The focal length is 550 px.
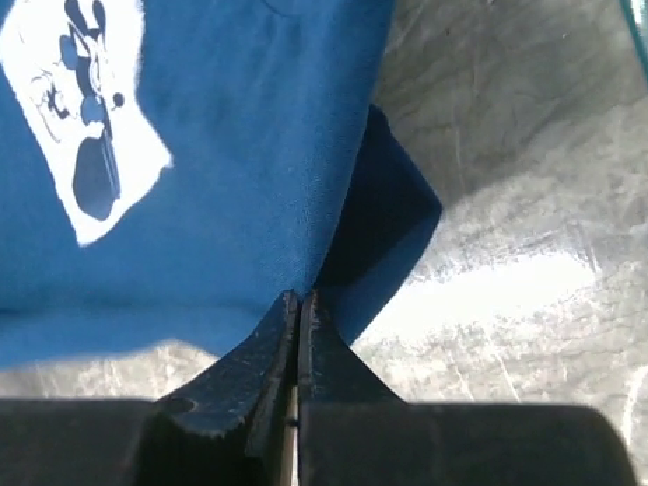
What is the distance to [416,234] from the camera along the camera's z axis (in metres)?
0.243

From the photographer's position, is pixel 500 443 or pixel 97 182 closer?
pixel 500 443

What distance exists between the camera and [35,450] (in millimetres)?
32

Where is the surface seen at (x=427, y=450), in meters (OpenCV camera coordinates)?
(0.006, 0.012, 0.032)

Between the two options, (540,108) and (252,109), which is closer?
(540,108)

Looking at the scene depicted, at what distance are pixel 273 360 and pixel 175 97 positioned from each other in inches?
10.06

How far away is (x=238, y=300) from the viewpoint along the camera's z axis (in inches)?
13.10

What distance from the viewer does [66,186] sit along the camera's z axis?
41.0cm

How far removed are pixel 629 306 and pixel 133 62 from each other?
29.3 cm

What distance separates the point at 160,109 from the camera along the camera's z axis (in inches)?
12.83

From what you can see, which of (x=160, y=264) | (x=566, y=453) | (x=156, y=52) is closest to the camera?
(x=566, y=453)

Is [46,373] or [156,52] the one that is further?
[46,373]

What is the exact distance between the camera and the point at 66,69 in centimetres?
36.7

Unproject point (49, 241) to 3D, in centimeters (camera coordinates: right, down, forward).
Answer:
(-22.4, -0.1, 44.7)

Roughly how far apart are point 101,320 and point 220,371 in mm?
356

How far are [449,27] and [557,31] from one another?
42 mm

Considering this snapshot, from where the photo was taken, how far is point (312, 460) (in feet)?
0.105

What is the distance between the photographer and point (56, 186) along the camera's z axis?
16.44 inches

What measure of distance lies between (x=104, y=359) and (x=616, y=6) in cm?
43.2

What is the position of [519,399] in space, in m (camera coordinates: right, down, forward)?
(0.090, 0.072, 0.254)

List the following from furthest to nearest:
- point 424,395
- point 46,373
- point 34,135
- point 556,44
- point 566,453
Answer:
point 46,373
point 34,135
point 424,395
point 556,44
point 566,453

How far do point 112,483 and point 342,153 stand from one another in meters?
0.158

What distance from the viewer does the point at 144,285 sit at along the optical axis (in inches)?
15.24
